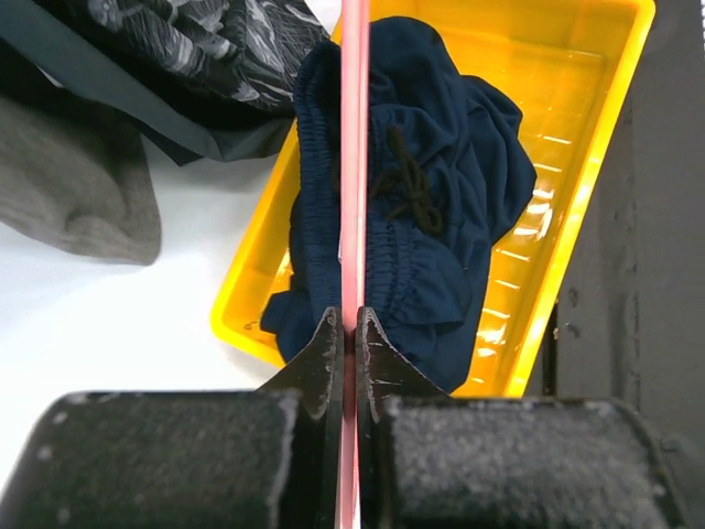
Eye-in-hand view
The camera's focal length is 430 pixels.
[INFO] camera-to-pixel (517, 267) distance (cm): 36.3
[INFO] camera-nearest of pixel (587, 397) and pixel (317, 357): pixel (317, 357)
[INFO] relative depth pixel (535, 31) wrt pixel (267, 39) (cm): -6.4
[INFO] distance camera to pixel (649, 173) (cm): 35.8
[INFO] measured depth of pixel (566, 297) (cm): 35.5
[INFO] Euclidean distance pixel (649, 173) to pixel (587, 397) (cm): 19.3
